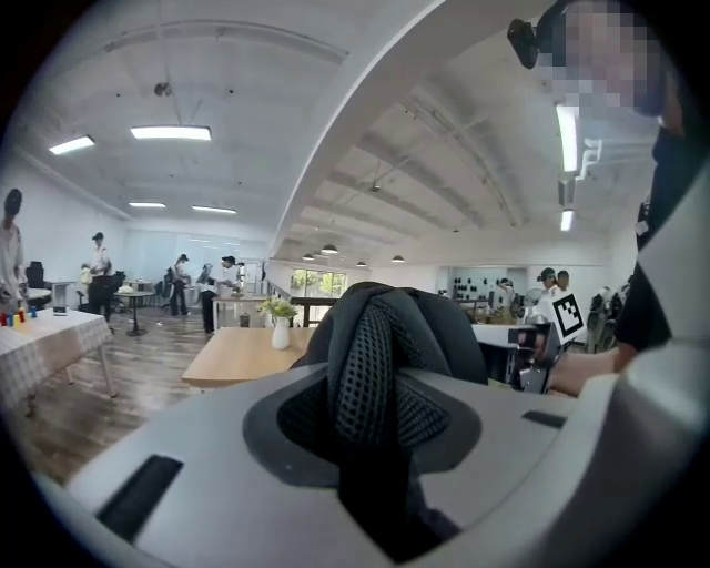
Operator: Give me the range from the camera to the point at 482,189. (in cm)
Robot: 326
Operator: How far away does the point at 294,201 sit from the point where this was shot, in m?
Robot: 1.92
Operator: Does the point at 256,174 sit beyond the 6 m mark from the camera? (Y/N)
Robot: N
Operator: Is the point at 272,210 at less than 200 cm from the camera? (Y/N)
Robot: N
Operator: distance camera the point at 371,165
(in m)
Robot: 3.26
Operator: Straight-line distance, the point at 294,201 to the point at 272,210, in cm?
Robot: 402
